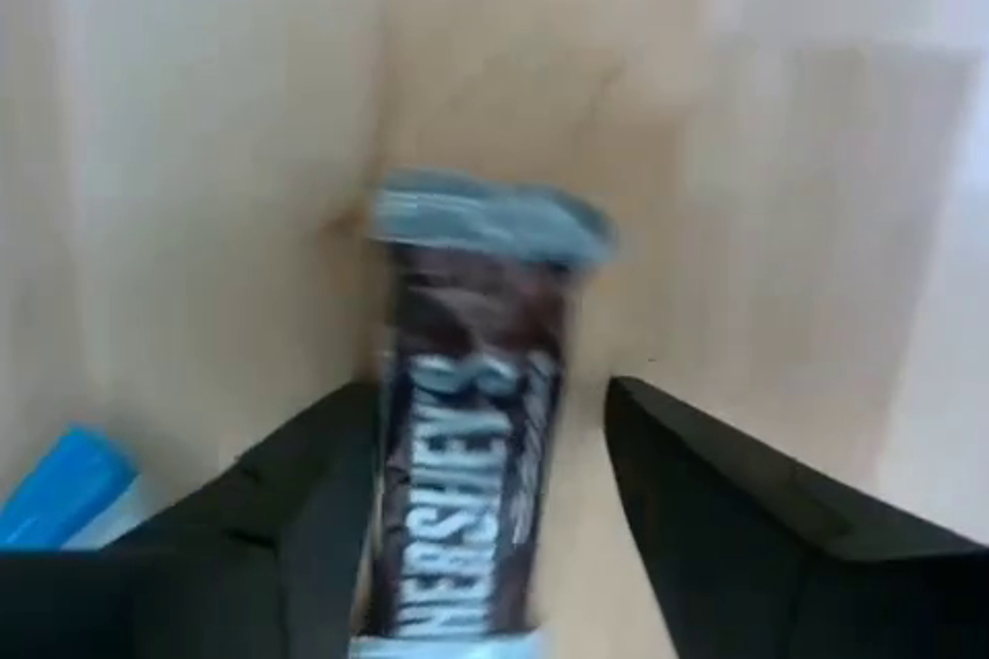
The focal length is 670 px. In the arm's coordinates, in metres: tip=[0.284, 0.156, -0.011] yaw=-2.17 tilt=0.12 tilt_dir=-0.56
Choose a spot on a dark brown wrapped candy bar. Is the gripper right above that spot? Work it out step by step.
Dark brown wrapped candy bar: at (471, 451)
Going straight down, the gripper lands at: (510, 414)
Error right in the image ~ -0.007 m
Error up in the image ~ 0.005 m (measured parallel to the ground, though from here the point appears below the landing spot)
Image right, in the arm's axes = (cos(yaw), sin(yaw)) = (cos(-2.17), sin(-2.17)) = (-0.564, -0.826)
Image up, in the arm's axes = (-sin(yaw), cos(yaw)) = (0.826, -0.564)
Move = error right * image right + error up * image up = -0.007 * (-0.564, -0.826) + 0.005 * (0.826, -0.564) = (0.008, 0.003) m
Goal = tip + move = (0.284, 0.156) + (0.008, 0.003) = (0.292, 0.159) m
Length of the move = sqrt(0.008**2 + 0.003**2) = 0.009 m
Lined up (within 0.02 m)? 0.009 < 0.02, so yes
